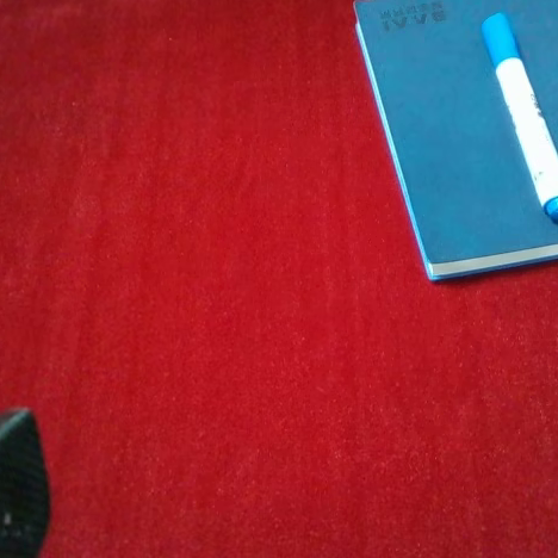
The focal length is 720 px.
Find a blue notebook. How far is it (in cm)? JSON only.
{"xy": [478, 218], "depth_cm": 38.8}
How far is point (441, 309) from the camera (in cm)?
37.8
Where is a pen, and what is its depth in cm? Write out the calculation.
Position in the image: (555, 193)
Edges: (514, 123), (541, 113)
Span in the image = sqrt((541 - 514)^2 + (123 - 113)^2) = 29 px
Physical span ≈ 1.6 cm
Distance from the camera = focal length * physical span / span in the image = 720 * 1.6 / 29 = 39.7 cm
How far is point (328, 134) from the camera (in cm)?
44.1
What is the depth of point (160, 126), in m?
0.452
